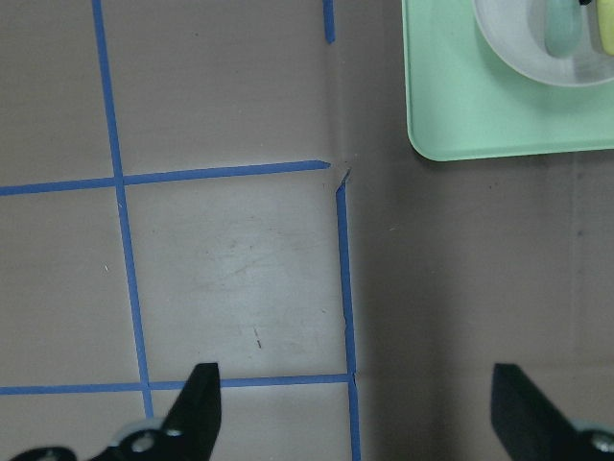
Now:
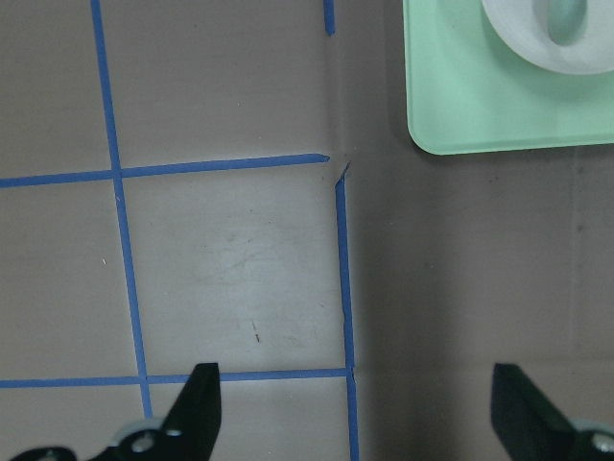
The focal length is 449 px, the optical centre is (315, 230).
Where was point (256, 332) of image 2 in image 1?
[258, 338]
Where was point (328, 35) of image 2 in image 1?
[328, 42]
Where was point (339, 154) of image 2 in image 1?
[339, 160]
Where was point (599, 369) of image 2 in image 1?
[600, 373]
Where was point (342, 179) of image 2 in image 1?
[342, 185]
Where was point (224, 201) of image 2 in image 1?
[225, 207]
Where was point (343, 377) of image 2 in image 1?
[345, 383]
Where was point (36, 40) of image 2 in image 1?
[39, 50]
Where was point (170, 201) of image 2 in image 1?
[172, 208]
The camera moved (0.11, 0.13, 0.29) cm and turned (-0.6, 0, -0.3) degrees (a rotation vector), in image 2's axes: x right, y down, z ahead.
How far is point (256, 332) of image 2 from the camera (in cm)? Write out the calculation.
In image 1: (258, 338)
Lens distortion: small
Corrected for the turn = (258, 338) rotated by (0.6, 0, 0.3) degrees = (258, 333)
Shift in x = 258 − 256 = 2 px, too small to triangulate
Depth by eye ≈ 50.8 cm
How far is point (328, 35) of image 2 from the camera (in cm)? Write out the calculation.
In image 1: (328, 42)
Lens distortion: small
Corrected for the turn = (328, 42) rotated by (0.6, 0, 0.3) degrees = (329, 37)
Shift in y = 37 − 35 = 2 px, too small to triangulate
Depth by eye ≈ 45.4 cm
